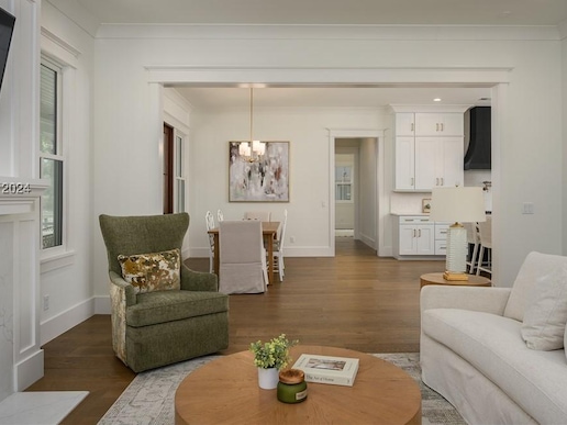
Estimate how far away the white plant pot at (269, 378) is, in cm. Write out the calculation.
Endpoints: (268, 368), (268, 390)
Actual size ≈ 8.7 cm
Size in pixels = 390 - 368 = 22 px
Focal length ≈ 420 px
Depth = focal length * actual size / size in pixels = 420 * 8.7 / 22 = 166.1 cm
